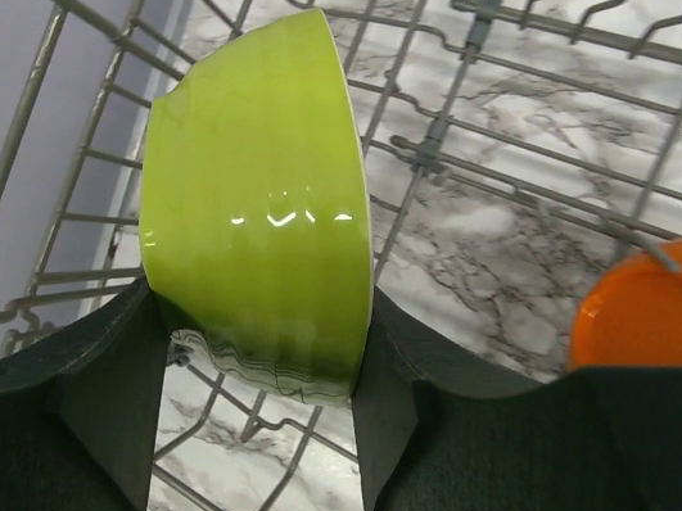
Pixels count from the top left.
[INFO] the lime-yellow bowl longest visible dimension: 0.089 m
